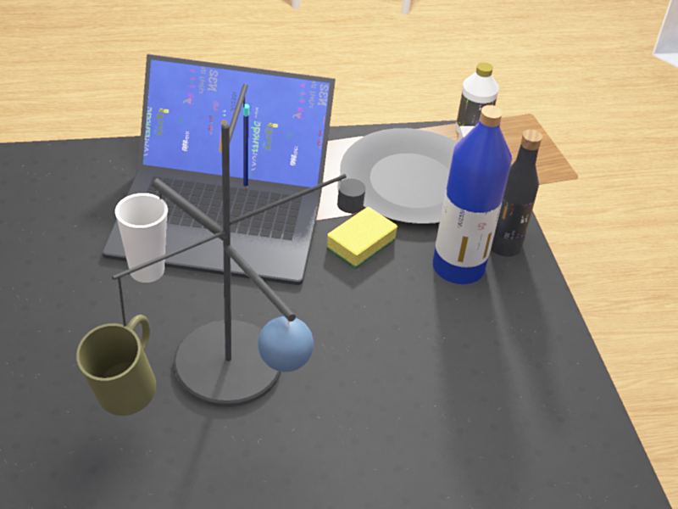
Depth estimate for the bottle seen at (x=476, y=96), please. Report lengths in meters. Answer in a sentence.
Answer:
The distance between the lens and the bottle seen at (x=476, y=96) is 1.82 m.
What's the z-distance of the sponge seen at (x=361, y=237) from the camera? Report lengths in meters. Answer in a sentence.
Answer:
The estimated depth of the sponge seen at (x=361, y=237) from the camera is 1.62 m.
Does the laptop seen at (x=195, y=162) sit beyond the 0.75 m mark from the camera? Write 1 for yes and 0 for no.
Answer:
1
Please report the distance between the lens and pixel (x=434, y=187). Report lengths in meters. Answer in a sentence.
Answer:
From where the picture was taken, pixel (x=434, y=187) is about 1.77 m away.
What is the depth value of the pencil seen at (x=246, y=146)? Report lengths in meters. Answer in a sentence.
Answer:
From where the picture was taken, the pencil seen at (x=246, y=146) is about 1.31 m away.
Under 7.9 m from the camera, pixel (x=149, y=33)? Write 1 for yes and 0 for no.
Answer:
1
